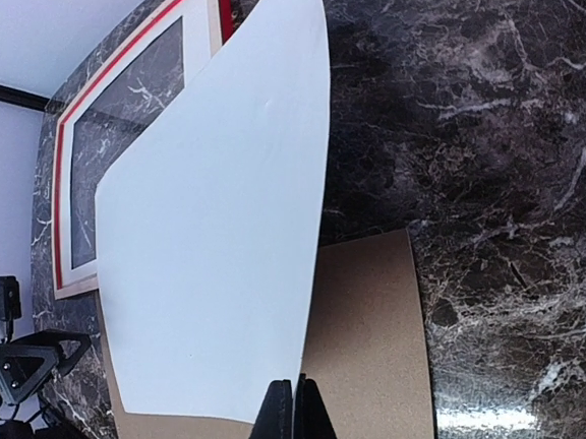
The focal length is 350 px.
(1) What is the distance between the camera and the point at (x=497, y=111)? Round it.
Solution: 18 centimetres
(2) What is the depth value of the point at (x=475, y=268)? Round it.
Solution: 18 centimetres
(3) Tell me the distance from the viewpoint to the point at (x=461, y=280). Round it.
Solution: 18 centimetres
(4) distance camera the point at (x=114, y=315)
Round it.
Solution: 36 centimetres
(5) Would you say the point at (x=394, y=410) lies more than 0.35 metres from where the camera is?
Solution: no
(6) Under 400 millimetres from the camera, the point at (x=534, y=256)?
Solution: yes
